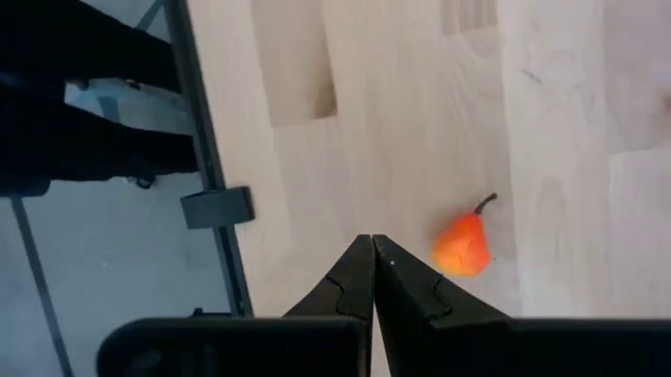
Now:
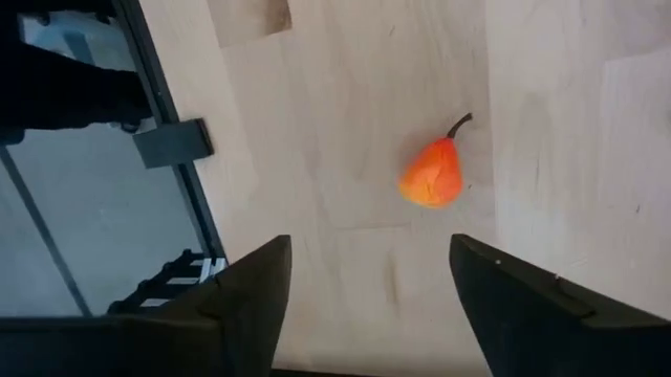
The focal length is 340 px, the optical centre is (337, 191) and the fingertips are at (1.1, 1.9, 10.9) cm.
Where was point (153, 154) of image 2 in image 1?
[197, 217]
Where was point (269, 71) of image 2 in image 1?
[314, 149]
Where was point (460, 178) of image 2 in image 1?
[487, 250]
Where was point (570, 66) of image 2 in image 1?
[581, 157]
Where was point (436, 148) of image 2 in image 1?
[465, 222]
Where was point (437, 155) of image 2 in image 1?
[467, 229]
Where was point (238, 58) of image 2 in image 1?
[287, 137]
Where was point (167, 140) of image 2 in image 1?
[212, 205]
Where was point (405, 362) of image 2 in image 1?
out of view
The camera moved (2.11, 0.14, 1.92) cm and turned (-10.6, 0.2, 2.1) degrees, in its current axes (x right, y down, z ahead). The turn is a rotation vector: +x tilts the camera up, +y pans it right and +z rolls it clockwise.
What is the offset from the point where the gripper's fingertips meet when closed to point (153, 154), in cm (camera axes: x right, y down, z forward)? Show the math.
Match in image 1: (197, 217)
Lens distortion: small
Corrected for the turn = (197, 217) rotated by (10.6, -0.2, -2.1) degrees = (195, 159)
Parallax in x = 195 - 153 = 42 px
Pixels from centre = 195 - 337 = -142 px
Depth = (focal length · move right - pixels from centre · move ahead) / parallax = (340 · 2.11 - (-142) · 1.92) / 42 = (717.4 - (-272.64)) / 42 = 990.04 / 42 = 23.6 cm
Right of the camera = (x - centre x) · depth / focal length = (153 - 337) · 23.6 / 340 = -12.8 cm
Down from the camera = (y - centre y) · depth / focal length = (154 - 191) · 23.6 / 340 = -2.6 cm
Offset = (right, down, depth) - fingertips = (-12.8, -2.6, 23.6) - (1.1, 1.9, 10.9) = (-13.9, -4.5, 12.7) cm
If I closed now, would that point be between the fingertips? no
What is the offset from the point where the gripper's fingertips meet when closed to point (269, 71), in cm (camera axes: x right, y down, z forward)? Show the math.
Match in image 1: (314, 149)
Lens distortion: small
Corrected for the turn = (314, 149) rotated by (10.6, -0.2, -2.1) degrees = (309, 84)
Parallax in x = 309 - 269 = 40 px
Pixels from centre = 309 - 337 = -28 px
Depth = (focal length · move right - pixels from centre · move ahead) / parallax = (340 · 2.11 - (-28) · 1.92) / 40 = (717.4 - (-53.76)) / 40 = 771.16 / 40 = 19.3 cm
Right of the camera = (x - centre x) · depth / focal length = (269 - 337) · 19.3 / 340 = -3.9 cm
Down from the camera = (y - centre y) · depth / focal length = (71 - 191) · 19.3 / 340 = -6.8 cm
Offset = (right, down, depth) - fingertips = (-3.9, -6.8, 19.3) - (1.1, 1.9, 10.9) = (-5.0, -8.7, 8.4) cm
If I closed now, would that point be between the fingertips? no
